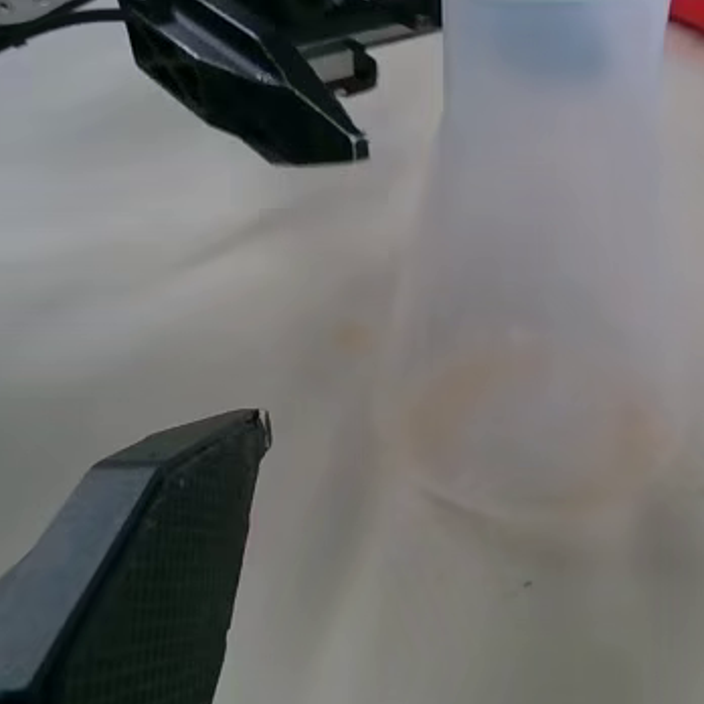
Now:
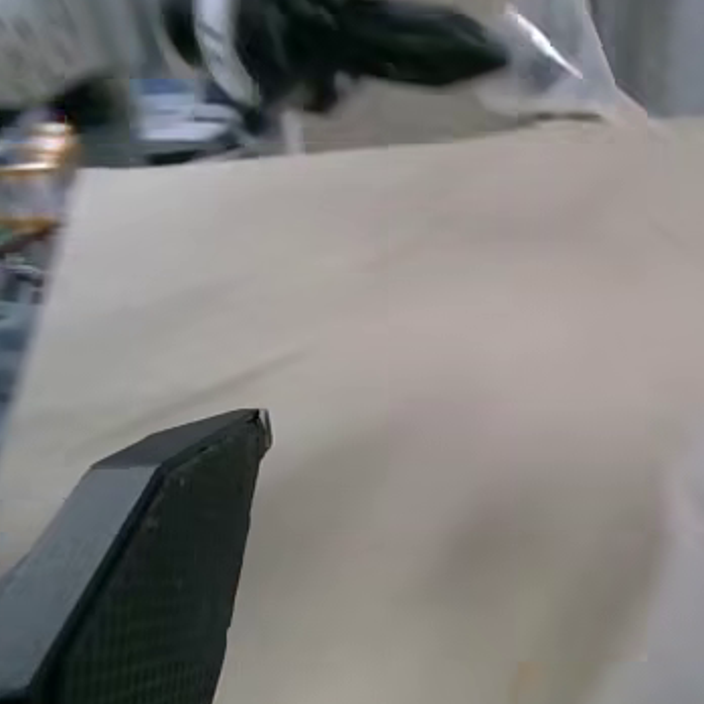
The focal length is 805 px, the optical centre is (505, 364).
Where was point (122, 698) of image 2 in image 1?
on the gripper
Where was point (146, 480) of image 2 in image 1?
on the gripper
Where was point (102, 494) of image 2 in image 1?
on the gripper
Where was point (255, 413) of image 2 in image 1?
on the gripper
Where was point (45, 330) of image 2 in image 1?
out of view
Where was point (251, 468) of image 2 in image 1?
on the gripper
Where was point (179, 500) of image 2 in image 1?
on the gripper
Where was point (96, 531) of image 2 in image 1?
on the gripper
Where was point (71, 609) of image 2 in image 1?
on the gripper
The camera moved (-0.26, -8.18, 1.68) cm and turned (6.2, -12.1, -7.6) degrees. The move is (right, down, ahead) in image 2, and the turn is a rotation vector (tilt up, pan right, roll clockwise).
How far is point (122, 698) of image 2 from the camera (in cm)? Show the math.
Same point in image 1: it moves with the camera, so can't triangulate
Estimated depth ~ 6.3 cm
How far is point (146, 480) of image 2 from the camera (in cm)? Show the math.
Same point in image 1: it moves with the camera, so can't triangulate
Estimated depth ~ 7.3 cm
